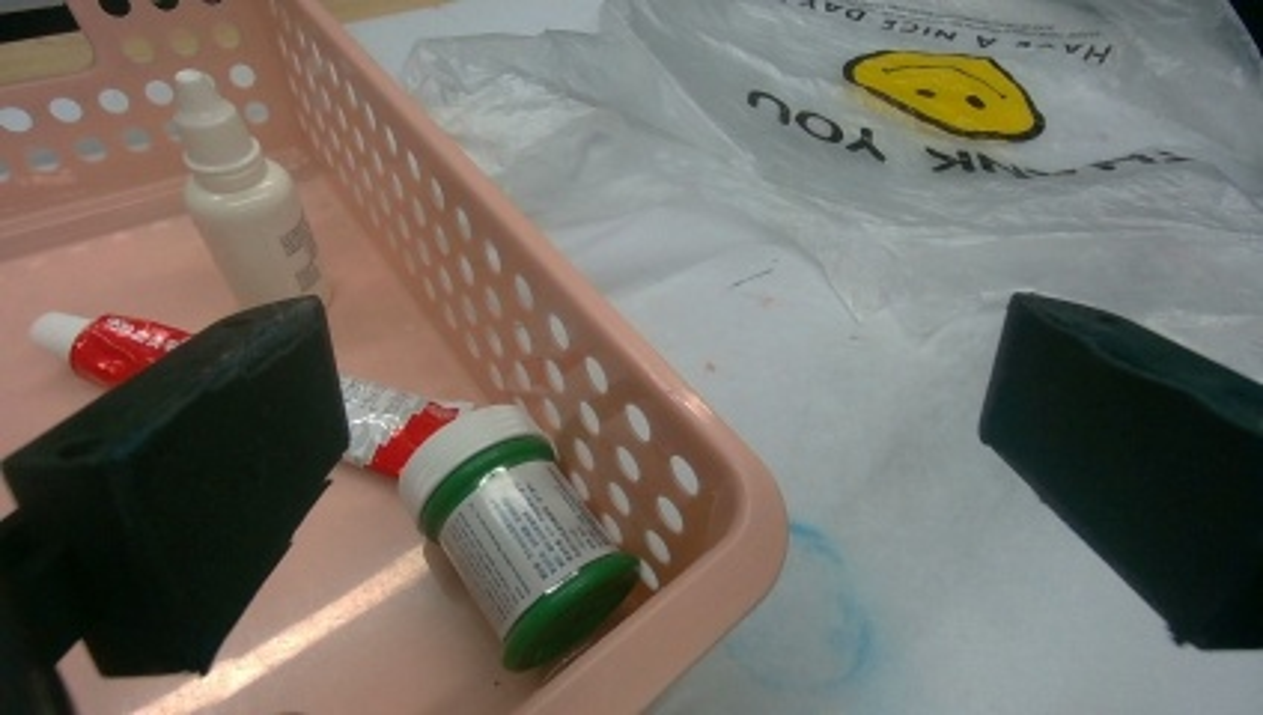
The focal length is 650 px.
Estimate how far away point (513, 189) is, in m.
0.29
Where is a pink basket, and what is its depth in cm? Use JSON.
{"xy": [472, 320], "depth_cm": 19.5}
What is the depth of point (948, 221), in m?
0.30
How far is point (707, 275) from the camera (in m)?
0.27
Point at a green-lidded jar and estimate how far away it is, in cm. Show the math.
Position in the image: (492, 501)
Edges: (456, 570), (575, 496)
Apparent size = sqrt((575 - 456)^2 + (570 - 496)^2) = 140 px
True size: about 3.3 cm
Depth = focal length * true size / apparent size = 650 * 3.3 / 140 = 15.3 cm
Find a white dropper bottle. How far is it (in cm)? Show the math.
Position in the image: (242, 204)
Edges: (195, 216), (283, 172)
Apparent size = sqrt((283 - 195)^2 + (216 - 172)^2) = 98 px
True size: about 2.8 cm
Depth = focal length * true size / apparent size = 650 * 2.8 / 98 = 18.6 cm
